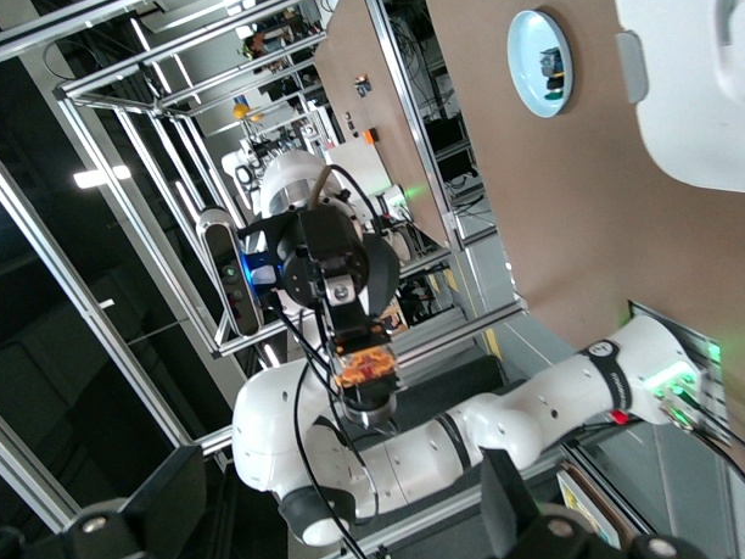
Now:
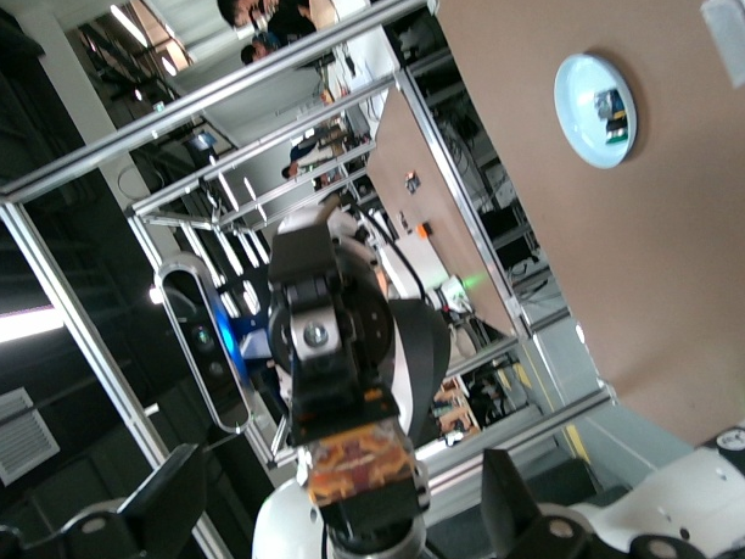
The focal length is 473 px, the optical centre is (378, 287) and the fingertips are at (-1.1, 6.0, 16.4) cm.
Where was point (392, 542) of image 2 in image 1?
[379, 405]
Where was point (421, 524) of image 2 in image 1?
[391, 399]
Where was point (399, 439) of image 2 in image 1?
[390, 353]
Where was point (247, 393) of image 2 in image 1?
[256, 310]
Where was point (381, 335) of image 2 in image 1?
[361, 276]
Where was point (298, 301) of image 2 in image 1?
[328, 269]
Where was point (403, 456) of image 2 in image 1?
[391, 362]
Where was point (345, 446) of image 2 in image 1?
[363, 357]
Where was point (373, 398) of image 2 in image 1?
[376, 331]
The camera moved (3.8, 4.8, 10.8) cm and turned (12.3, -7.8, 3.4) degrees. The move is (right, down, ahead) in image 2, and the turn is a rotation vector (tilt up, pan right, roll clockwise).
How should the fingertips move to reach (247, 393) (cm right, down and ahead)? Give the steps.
Match in image 1: (256, 310)
Lens distortion: small
Without the rotation = (256, 310) rotated by (-12.3, 7.8, -3.4) degrees = (325, 418)
Parallax in x = 325 - 247 = 78 px
Pixels from centre = 325 - 378 = -53 px
Depth = (focal length * move right - pixels from centre * move ahead) / parallax = (473 * 3.8 - (-53) * 10.8) / 78 = (1797.4 - (-572.4)) / 78 = 2369.8 / 78 = 30.4 cm
Right of the camera = (x - centre x) * depth / focal length = (247 - 378) * 30.4 / 473 = -8.4 cm
Down from the camera = (y - centre y) * depth / focal length = (393 - 287) * 30.4 / 473 = 6.8 cm
Offset = (right, down, depth) - fingertips = (-8.4, 6.8, 30.4) - (-1.1, 6.0, 16.4) = (-7.3, 0.8, 14.0) cm
Is that point where the fingertips would close? no
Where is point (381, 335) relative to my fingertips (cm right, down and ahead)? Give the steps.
Match in image 1: (361, 276)
Lens distortion: small
Without the rotation = (361, 276) rotated by (-12.3, 7.8, -3.4) degrees = (428, 378)
Parallax in x = 428 - 381 = 47 px
Pixels from centre = 428 - 378 = 50 px
Depth = (focal length * move right - pixels from centre * move ahead) / parallax = (473 * 3.8 - 50 * 10.8) / 47 = (1797.4 - 540) / 47 = 1257.4 / 47 = 26.8 cm
Right of the camera = (x - centre x) * depth / focal length = (381 - 378) * 26.8 / 473 = 0.2 cm
Down from the camera = (y - centre y) * depth / focal length = (335 - 287) * 26.8 / 473 = 2.7 cm
Offset = (right, down, depth) - fingertips = (0.2, 2.7, 26.8) - (-1.1, 6.0, 16.4) = (1.3, -3.3, 10.4) cm
Is that point where the fingertips would close? no
